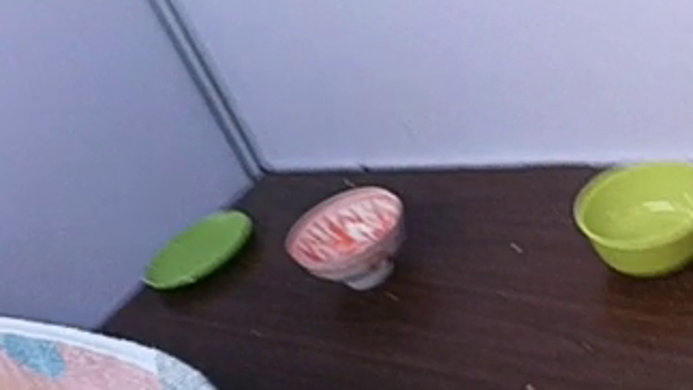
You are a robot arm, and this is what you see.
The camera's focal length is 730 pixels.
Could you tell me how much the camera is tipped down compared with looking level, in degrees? ~25 deg
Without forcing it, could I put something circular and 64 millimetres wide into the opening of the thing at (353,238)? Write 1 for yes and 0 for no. 1
